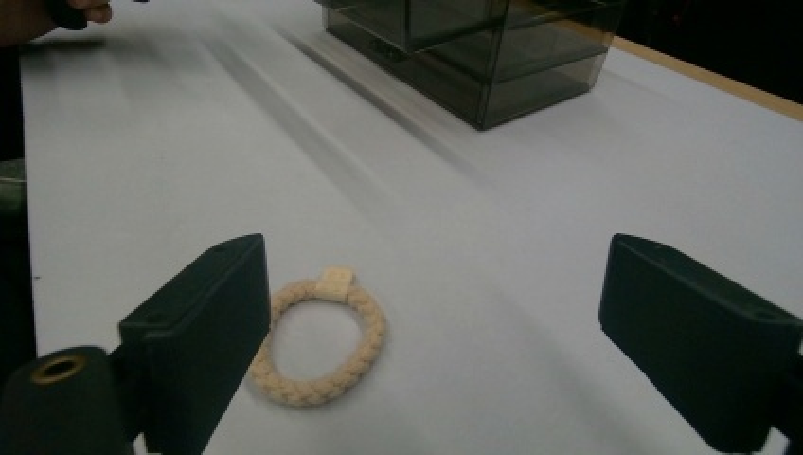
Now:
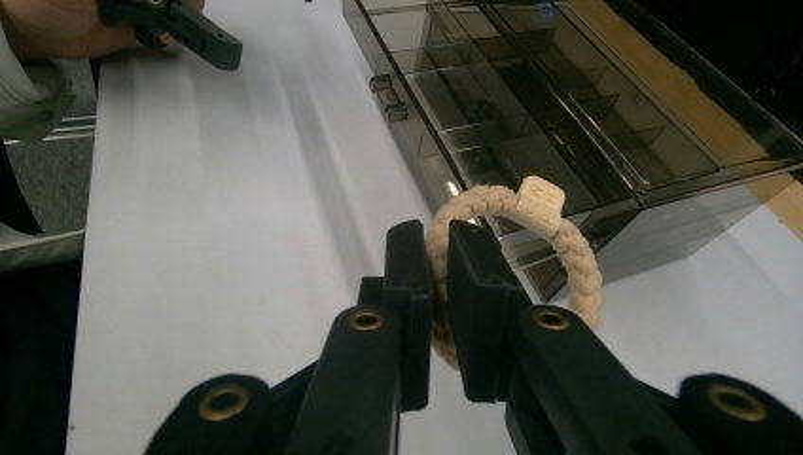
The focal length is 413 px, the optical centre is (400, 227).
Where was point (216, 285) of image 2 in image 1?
[167, 169]
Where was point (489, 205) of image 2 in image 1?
moved
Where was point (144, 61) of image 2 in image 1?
[64, 51]
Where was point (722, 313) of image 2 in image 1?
[631, 116]
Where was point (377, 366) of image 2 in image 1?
on the gripper
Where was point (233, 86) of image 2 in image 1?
[155, 56]
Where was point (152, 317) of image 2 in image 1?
[104, 199]
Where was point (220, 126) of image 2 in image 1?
[148, 79]
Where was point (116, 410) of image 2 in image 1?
[78, 264]
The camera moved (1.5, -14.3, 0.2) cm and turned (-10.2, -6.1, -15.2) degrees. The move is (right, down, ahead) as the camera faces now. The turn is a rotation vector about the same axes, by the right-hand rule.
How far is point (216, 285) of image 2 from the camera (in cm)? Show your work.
Same point in image 1: (167, 169)
Lens distortion: small
Corrected for the turn = (167, 169) rotated by (10.2, 6.1, 15.2) degrees = (243, 42)
Parallax in y = 42 − 285 = -243 px
Pixels from centre = 42 − 227 = -185 px
Depth = (focal length × move down − pixels from centre × move ahead) / parallax = (413 × (-14.3) − (-185) × 0.2) / (-243) = (-5905.9 − (-37)) / (-243) = -5868.9 / (-243) = 24.2 cm
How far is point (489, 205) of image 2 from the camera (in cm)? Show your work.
Same point in image 1: it moved, so can't triangulate
Depth by eye ≈ 9.5 cm
